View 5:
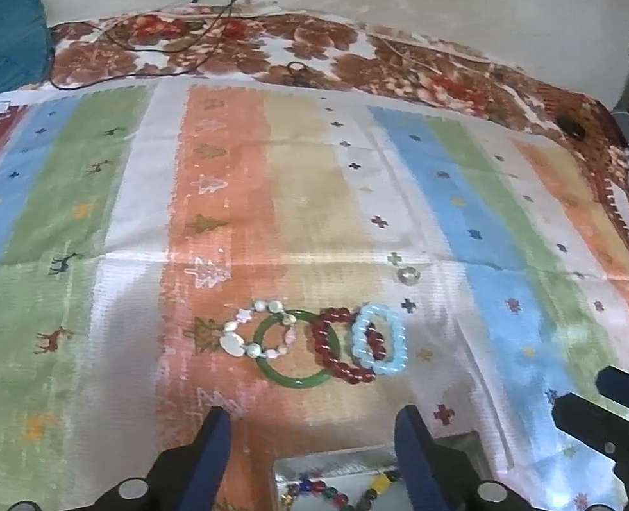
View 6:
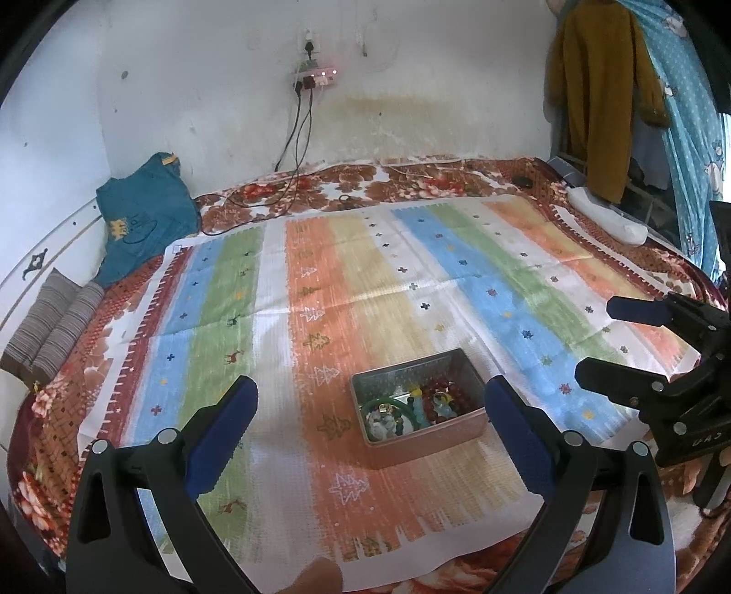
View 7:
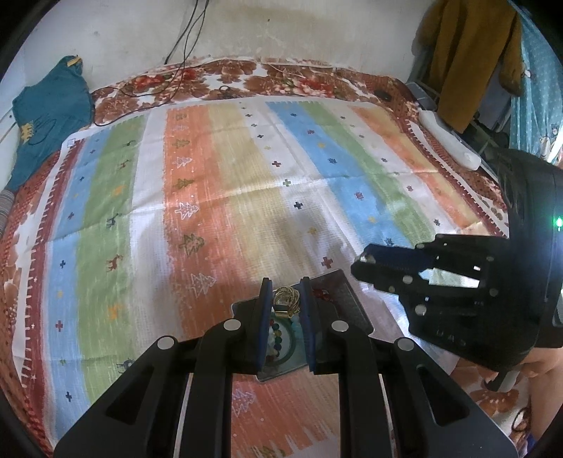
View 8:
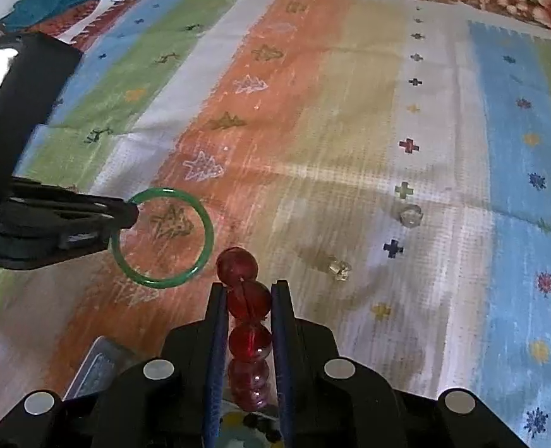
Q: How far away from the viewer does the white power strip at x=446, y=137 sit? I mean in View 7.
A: About 732mm from the camera.
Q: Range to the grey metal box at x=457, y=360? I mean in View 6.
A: It's 333mm away.
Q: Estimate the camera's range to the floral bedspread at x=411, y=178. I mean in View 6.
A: I'd estimate 982mm.
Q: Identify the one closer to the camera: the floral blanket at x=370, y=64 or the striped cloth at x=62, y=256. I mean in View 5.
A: The nearer one is the striped cloth.
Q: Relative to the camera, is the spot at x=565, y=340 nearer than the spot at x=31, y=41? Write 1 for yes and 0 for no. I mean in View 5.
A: 1
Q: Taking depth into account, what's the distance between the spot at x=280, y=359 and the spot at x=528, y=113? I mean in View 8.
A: Straight line: 452mm.
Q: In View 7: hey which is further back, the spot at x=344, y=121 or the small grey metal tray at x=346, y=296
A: Farther: the spot at x=344, y=121
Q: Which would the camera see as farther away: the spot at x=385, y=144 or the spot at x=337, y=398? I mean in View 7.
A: The spot at x=385, y=144.
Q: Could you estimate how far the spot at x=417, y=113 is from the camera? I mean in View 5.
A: It's about 730mm away.
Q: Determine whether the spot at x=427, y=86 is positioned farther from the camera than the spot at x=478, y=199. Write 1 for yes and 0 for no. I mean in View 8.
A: 1
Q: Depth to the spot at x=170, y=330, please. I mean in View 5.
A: Its depth is about 307mm.
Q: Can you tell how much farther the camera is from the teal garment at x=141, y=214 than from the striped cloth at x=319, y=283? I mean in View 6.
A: By about 166mm.
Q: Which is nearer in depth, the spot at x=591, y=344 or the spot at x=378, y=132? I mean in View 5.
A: The spot at x=591, y=344, by the look of it.
